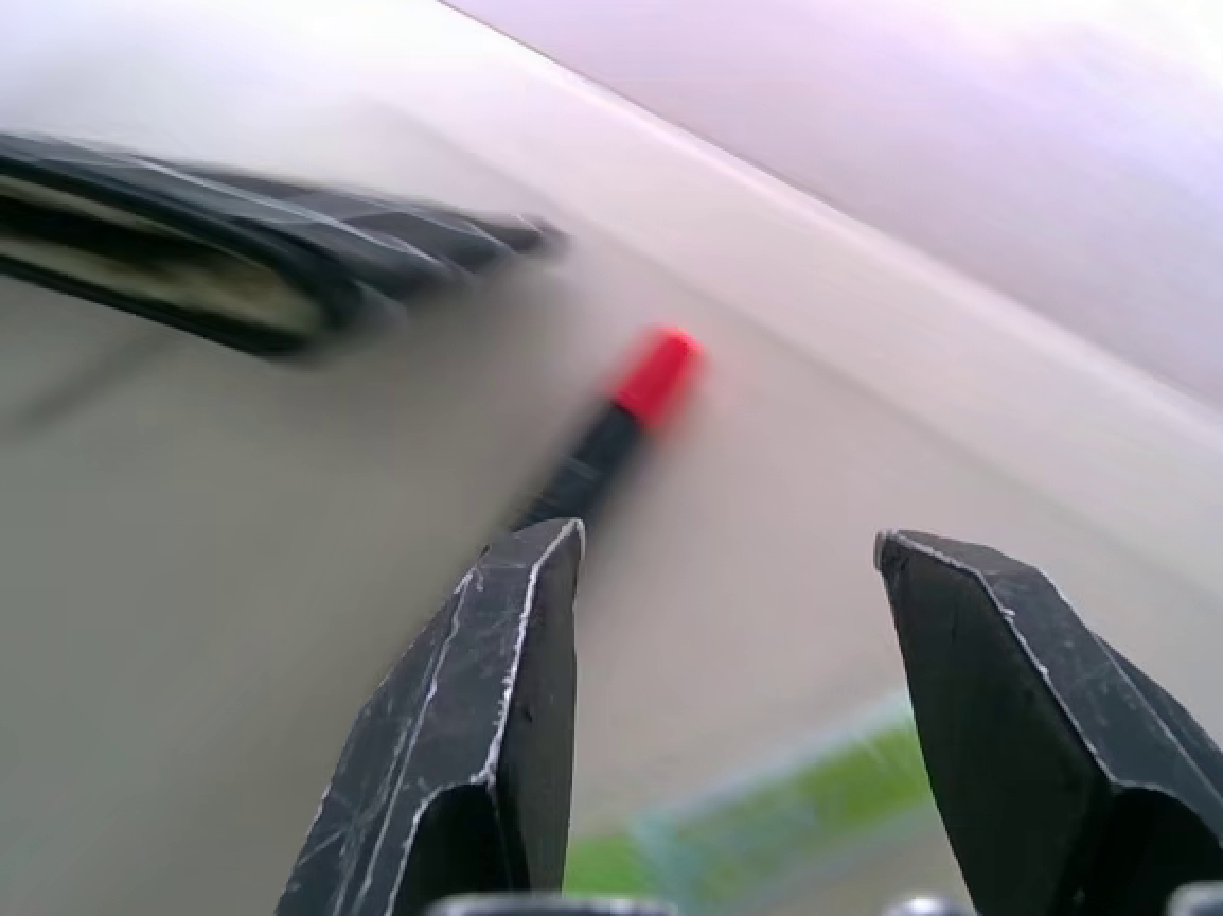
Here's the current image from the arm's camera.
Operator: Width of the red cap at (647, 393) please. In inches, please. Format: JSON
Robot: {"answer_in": 0.5}
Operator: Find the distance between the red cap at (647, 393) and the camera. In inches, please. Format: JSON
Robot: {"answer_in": 8.3}
